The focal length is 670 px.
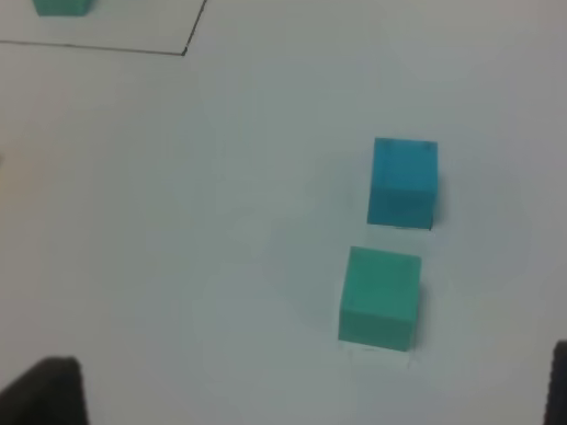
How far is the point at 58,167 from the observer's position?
471 millimetres

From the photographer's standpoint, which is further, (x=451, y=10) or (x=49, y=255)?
(x=451, y=10)

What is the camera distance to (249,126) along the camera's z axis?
1.616 feet

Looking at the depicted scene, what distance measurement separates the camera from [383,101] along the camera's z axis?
19.92 inches

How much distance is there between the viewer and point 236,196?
1.481 ft

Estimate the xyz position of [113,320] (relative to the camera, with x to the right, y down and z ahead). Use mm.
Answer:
(-100, 64, 395)

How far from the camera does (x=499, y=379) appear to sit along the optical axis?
0.368 m

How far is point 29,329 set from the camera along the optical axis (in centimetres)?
39.3

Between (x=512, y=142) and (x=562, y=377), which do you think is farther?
(x=512, y=142)

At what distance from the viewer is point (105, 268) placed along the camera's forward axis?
41.8cm

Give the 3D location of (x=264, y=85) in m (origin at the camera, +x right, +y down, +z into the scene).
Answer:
(-0.014, -0.098, 0.519)

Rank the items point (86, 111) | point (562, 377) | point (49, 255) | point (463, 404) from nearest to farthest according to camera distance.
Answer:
point (562, 377), point (463, 404), point (49, 255), point (86, 111)

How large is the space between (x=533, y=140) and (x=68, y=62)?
0.362 m

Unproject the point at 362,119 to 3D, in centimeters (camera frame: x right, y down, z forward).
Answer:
(5.9, -6.9, 49.4)

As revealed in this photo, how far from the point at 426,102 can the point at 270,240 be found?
0.563ft

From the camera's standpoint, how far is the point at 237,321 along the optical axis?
1.290 ft

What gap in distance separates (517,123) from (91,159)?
307 millimetres

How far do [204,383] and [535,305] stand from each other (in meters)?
0.198

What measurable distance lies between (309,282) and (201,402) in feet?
0.317

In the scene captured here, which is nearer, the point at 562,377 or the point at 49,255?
the point at 562,377

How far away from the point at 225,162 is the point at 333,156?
0.252 feet

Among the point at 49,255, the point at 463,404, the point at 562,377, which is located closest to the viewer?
the point at 562,377

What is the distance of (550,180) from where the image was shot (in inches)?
17.90
